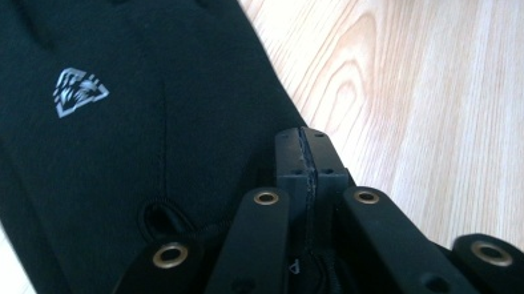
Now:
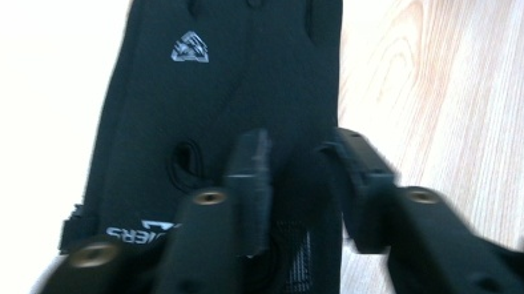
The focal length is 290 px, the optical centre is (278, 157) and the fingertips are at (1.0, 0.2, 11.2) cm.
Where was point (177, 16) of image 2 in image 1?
[25, 57]
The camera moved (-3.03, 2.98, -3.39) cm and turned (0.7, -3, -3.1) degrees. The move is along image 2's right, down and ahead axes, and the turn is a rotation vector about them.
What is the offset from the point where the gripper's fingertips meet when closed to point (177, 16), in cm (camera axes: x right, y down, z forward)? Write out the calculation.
Match in image 1: (25, 57)
Lens distortion: small
Corrected for the turn = (25, 57) rotated by (-0.7, 3, 3.1) degrees = (57, 53)
Parallax in x = 57 - 177 = -120 px
Pixels from centre = 57 - 278 = -221 px
Depth = (focal length * move right - pixels from centre * move ahead) / parallax = (290 * (-3.03) - (-221) * (-3.39)) / (-120) = (-878.7 - 749.19) / (-120) = -1627.89 / (-120) = 13.6 cm
Right of the camera = (x - centre x) * depth / focal length = (177 - 278) * 13.6 / 290 = -4.7 cm
Down from the camera = (y - centre y) * depth / focal length = (16 - 157) * 13.6 / 290 = -6.6 cm
Offset = (right, down, depth) - fingertips = (-4.7, -6.6, 13.6) - (1.0, 0.2, 11.2) = (-5.7, -6.8, 2.4) cm
Between the fingers? no
